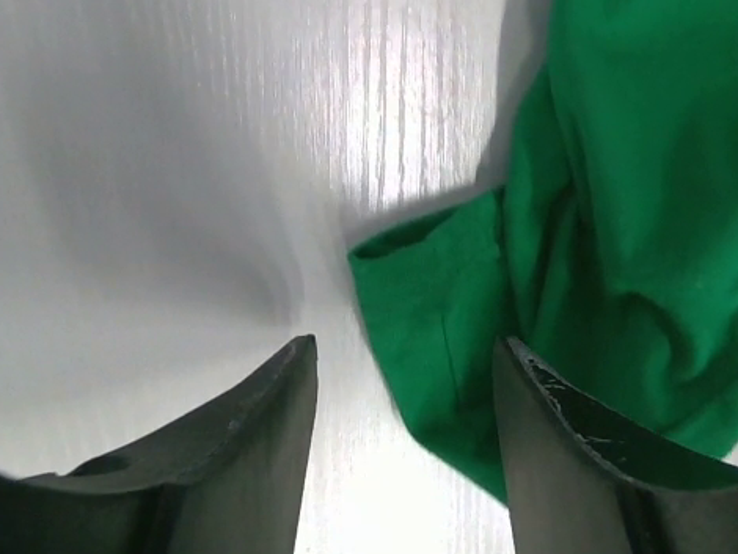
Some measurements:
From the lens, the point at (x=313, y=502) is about 0.180m away.
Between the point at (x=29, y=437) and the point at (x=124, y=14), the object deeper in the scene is the point at (x=29, y=437).
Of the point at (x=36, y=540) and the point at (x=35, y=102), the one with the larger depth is the point at (x=35, y=102).
